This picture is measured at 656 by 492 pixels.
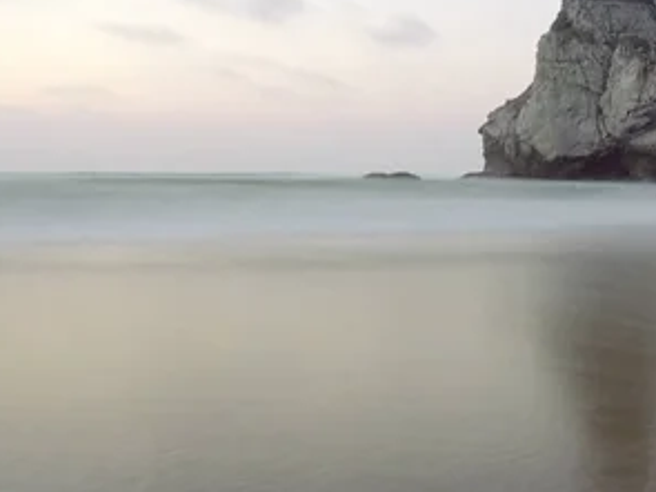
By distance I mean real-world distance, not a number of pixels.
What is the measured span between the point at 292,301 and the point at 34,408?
14.4 ft

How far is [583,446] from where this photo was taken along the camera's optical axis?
405 cm

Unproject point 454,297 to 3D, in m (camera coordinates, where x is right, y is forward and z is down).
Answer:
(1.40, 9.40, 0.56)

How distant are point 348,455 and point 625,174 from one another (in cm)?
7663

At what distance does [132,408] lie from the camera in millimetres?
4879

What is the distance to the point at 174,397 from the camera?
202 inches

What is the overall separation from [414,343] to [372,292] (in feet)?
9.92

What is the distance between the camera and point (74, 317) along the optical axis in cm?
818

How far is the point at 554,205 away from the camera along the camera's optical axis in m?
34.7

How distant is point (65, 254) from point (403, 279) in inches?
271

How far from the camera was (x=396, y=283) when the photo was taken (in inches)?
416

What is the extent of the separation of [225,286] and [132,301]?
4.93 ft

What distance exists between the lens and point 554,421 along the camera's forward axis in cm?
447

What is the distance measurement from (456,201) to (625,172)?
40.4 meters

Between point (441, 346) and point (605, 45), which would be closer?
point (441, 346)

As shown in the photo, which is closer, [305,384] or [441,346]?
[305,384]

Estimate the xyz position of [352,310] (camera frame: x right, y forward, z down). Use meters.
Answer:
(0.24, 8.36, 0.62)

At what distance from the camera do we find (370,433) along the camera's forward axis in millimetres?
4338

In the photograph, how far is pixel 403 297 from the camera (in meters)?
9.34

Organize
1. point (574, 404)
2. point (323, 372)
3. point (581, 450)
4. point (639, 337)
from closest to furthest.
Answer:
point (581, 450) < point (574, 404) < point (323, 372) < point (639, 337)

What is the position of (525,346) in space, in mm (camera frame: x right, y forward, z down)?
(1516, 6559, 760)

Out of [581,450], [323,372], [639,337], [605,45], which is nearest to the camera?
[581,450]

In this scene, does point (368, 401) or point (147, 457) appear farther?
point (368, 401)
